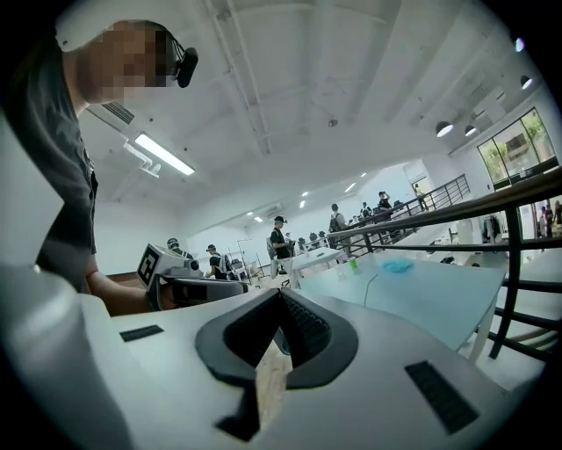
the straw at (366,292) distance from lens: 0.61 m
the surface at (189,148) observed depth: 2.10 m
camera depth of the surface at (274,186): 3.19 m
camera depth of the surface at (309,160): 3.14 m
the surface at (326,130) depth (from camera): 3.02 m
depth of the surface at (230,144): 2.50 m
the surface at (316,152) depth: 3.12 m
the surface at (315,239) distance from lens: 5.49 m
